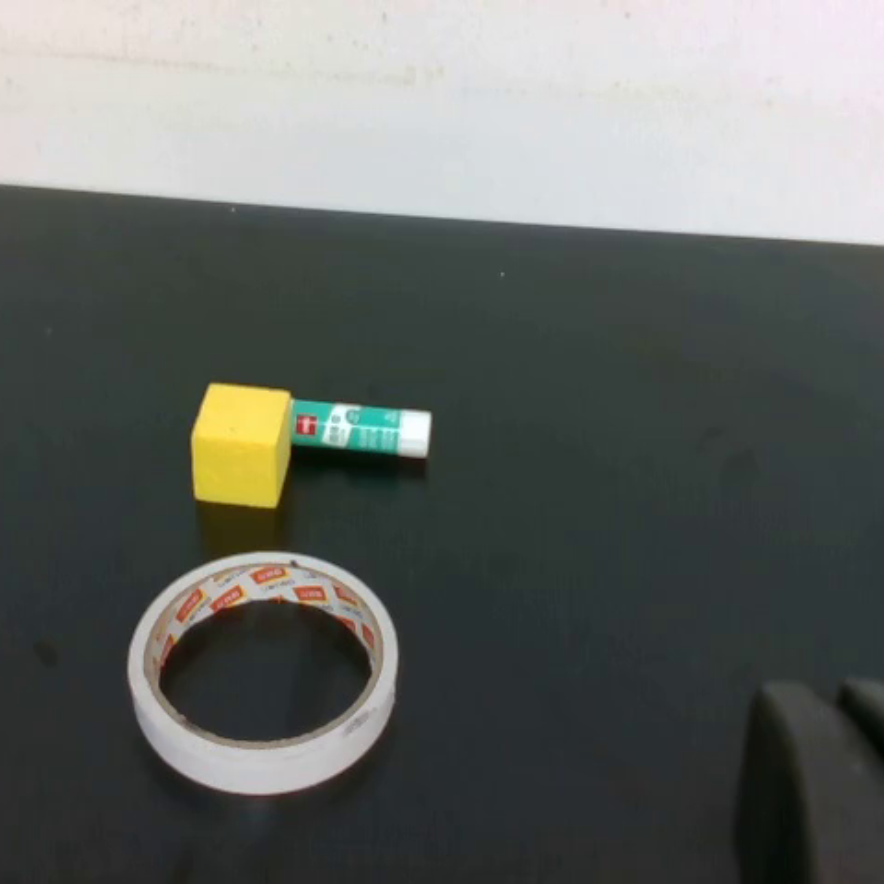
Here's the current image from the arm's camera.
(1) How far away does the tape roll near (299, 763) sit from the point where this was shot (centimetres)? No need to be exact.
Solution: about 38 cm
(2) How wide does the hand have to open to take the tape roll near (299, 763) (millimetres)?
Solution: about 95 mm
